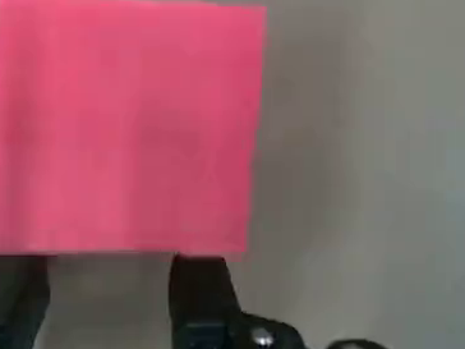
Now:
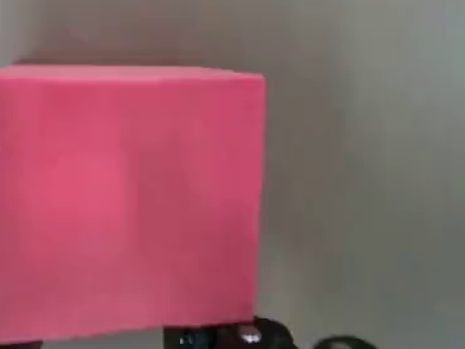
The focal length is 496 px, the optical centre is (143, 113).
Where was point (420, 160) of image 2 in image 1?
out of view
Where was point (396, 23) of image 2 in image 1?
out of view
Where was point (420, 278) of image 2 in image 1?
out of view
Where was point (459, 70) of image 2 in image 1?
out of view
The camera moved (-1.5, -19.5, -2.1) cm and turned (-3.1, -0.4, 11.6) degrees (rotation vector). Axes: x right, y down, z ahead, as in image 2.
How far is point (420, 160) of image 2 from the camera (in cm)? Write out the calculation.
In image 1: out of view, so can't triangulate
Depth by eye ≈ 18.6 cm
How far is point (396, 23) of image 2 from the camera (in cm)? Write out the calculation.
In image 1: out of view, so can't triangulate
Depth by eye ≈ 17.8 cm
